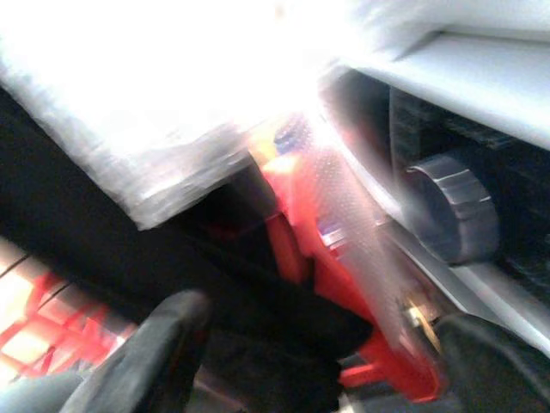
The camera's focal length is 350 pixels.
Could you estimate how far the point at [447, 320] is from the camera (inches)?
Depth: 3.4 inches.
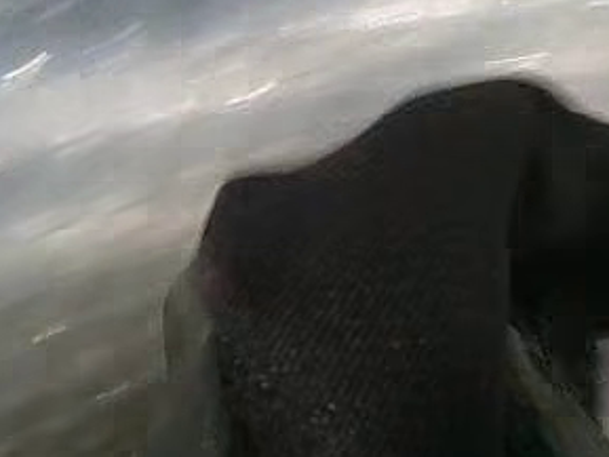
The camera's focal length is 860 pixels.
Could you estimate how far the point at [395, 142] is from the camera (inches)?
Depth: 3.3 inches.
